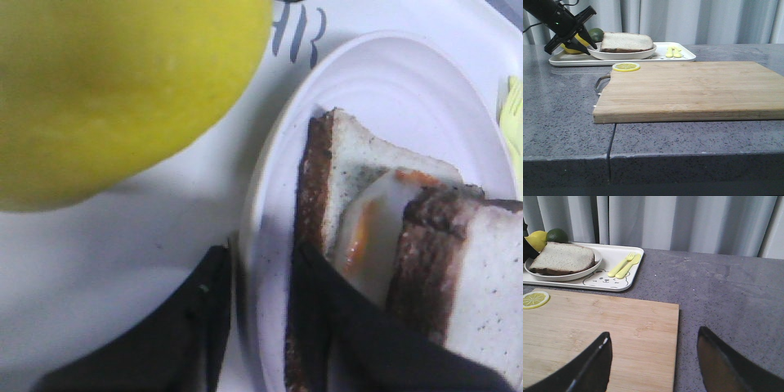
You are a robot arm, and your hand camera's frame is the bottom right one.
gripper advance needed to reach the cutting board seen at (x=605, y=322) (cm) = 22.7
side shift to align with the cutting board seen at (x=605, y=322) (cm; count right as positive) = -9.1
